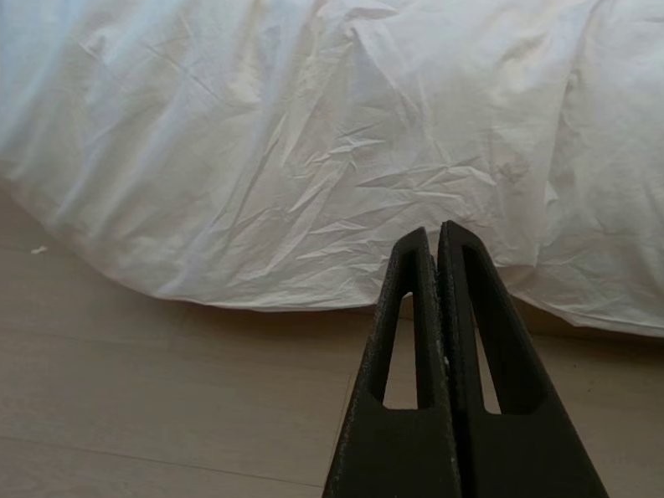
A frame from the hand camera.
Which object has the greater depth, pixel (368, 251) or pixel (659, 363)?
pixel (659, 363)
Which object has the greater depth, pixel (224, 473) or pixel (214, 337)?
pixel (214, 337)
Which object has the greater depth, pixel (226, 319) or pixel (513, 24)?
pixel (226, 319)
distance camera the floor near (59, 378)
1008 millimetres
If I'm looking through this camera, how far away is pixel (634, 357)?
896 millimetres
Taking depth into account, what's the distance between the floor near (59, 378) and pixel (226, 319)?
301 millimetres
